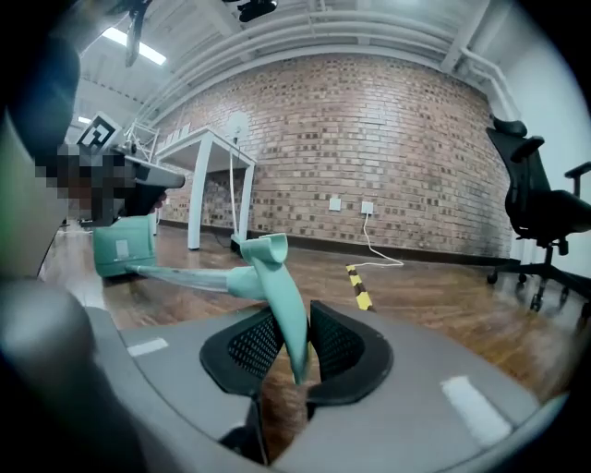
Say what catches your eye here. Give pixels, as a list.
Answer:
- pan [125,245]

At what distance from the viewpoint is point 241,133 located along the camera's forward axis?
100.7 cm

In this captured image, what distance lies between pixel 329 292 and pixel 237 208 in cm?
118.4

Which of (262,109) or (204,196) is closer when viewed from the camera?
(262,109)

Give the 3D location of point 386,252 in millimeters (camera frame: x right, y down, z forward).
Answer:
(691, 155, 968)

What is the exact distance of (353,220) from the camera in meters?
1.036

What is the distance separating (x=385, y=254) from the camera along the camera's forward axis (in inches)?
38.19

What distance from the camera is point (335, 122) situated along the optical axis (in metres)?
1.017

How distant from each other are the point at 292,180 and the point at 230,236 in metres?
0.810

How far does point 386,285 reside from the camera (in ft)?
1.568

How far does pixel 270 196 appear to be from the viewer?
1203mm

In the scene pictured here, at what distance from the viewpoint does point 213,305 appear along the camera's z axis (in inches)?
11.16

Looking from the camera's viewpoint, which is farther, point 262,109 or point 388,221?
point 262,109

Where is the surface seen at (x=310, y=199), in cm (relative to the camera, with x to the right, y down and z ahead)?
(11.0, -27.4, 111.3)

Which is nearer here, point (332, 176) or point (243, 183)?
point (332, 176)

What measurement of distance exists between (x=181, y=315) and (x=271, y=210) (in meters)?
1.056

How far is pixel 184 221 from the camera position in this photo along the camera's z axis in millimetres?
1532

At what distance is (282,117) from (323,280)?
147.0cm
